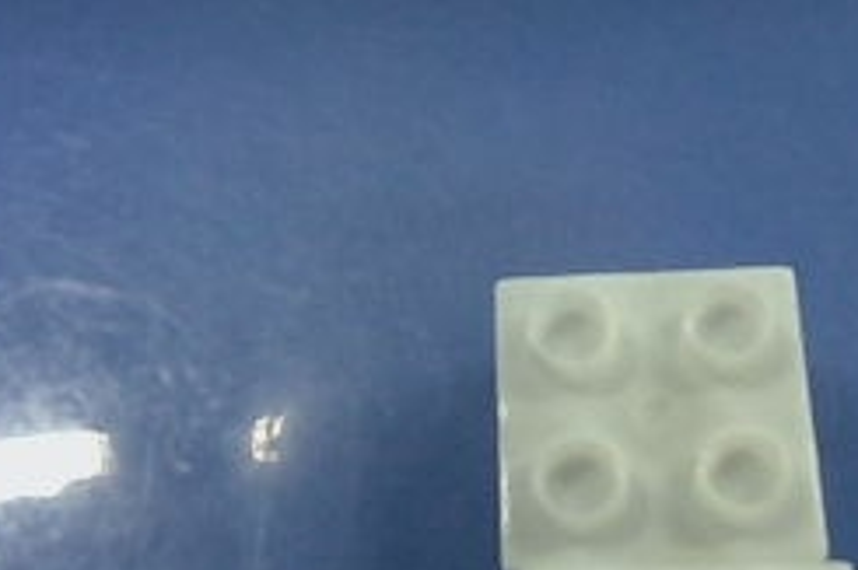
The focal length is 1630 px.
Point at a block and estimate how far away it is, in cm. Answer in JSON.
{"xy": [656, 438], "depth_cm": 16.4}
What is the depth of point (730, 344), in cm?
16.8
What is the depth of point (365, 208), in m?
0.20
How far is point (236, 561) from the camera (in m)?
0.18
